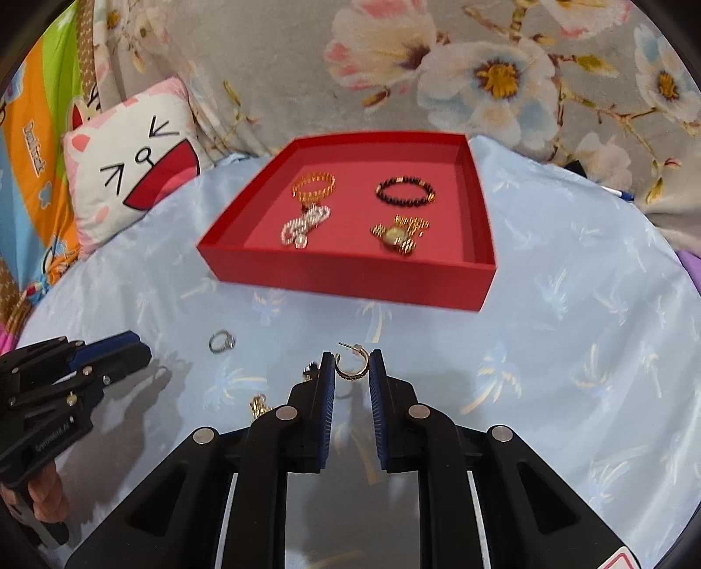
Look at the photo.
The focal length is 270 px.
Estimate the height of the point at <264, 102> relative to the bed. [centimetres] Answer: 13.1 cm
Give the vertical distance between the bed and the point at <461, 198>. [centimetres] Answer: 1.7 cm
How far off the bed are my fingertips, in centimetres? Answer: 3.8 cm
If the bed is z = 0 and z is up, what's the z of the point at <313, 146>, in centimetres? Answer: 5.4 cm
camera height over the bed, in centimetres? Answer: 15.7 cm
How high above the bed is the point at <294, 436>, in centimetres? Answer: 7.8 cm
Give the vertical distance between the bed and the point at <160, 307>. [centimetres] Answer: 0.0 cm
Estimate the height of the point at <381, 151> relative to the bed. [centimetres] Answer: 4.1 cm
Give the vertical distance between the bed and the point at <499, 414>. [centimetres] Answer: 0.0 cm
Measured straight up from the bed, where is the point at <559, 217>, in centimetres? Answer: 2.1 cm
